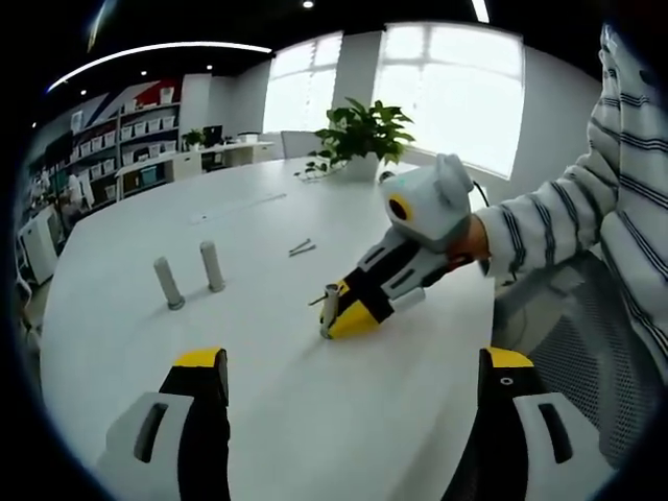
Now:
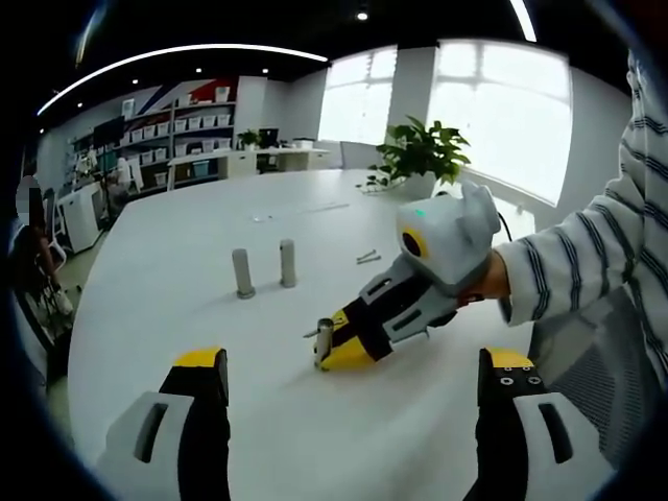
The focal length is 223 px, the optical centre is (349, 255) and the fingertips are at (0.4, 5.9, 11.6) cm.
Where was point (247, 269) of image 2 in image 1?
[171, 278]
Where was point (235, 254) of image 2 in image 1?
[158, 264]
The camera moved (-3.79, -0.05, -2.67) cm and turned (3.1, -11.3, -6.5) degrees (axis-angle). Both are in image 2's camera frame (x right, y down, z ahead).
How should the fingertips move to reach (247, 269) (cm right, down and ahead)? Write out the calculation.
In image 1: (171, 278)
Lens distortion: too large to triangulate
Estimated depth ≈ 25.5 cm
Right of the camera ≈ -12.7 cm
Down from the camera ≈ 1.7 cm
Offset = (right, down, depth) − fingertips = (-12.7, 1.7, 25.5) − (0.4, 5.9, 11.6) = (-13.1, -4.2, 13.9) cm
Between the fingers? no
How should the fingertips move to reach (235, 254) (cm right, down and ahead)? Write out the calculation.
In image 1: (158, 264)
Lens distortion: too large to triangulate
Estimated depth ≈ 24.2 cm
Right of the camera ≈ -13.7 cm
Down from the camera ≈ -0.2 cm
Offset = (right, down, depth) − fingertips = (-13.7, -0.2, 24.2) − (0.4, 5.9, 11.6) = (-14.1, -6.1, 12.6) cm
Between the fingers? no
